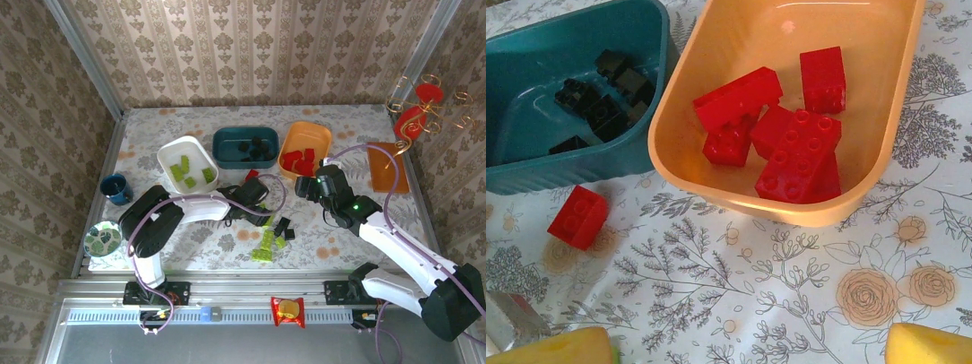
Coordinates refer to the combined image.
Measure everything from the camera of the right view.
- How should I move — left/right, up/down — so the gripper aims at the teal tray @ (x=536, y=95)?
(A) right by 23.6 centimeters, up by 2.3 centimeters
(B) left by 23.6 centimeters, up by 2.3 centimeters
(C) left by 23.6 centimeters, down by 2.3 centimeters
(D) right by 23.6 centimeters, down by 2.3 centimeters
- (B)
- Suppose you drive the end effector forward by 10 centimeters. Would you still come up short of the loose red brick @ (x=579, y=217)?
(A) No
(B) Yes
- (B)
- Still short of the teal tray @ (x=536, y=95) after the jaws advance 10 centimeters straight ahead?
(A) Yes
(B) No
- (A)
